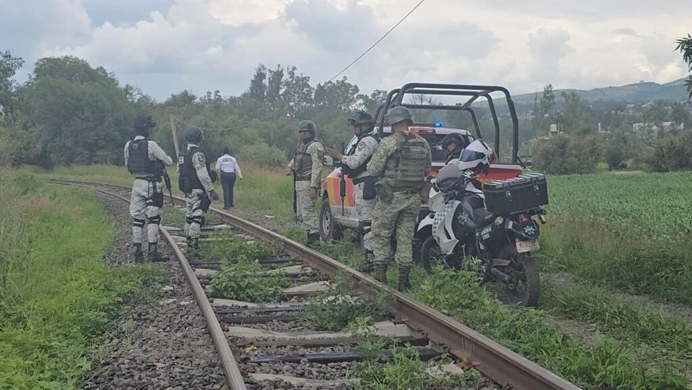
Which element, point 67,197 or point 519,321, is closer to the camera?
point 519,321

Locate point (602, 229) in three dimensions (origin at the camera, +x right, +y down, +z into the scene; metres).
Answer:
(3.67, 0.50, 9.69)

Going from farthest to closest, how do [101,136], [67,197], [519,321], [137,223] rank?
1. [101,136]
2. [67,197]
3. [137,223]
4. [519,321]

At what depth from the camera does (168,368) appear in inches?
177

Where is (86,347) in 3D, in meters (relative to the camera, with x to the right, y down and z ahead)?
(-1.97, 1.15, 5.14)

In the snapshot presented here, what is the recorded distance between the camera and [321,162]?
32.5ft

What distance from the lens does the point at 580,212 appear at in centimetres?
1252

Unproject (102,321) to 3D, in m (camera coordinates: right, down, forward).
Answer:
(-2.05, 1.07, 5.70)

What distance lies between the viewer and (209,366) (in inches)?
177

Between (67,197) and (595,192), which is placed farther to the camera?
(595,192)

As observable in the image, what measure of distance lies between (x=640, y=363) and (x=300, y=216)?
8.44m

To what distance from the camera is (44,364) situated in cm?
461

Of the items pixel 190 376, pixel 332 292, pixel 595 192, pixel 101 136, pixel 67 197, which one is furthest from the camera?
pixel 101 136

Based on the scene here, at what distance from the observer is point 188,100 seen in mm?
74312

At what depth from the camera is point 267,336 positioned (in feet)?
17.2

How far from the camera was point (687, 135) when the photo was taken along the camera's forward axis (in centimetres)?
5503

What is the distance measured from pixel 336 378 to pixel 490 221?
277 cm

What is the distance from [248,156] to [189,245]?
30.9 m

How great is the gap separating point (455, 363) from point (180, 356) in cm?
193

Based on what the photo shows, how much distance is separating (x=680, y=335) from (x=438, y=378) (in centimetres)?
226

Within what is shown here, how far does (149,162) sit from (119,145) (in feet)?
157

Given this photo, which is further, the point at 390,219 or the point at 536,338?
the point at 390,219

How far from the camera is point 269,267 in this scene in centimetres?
849
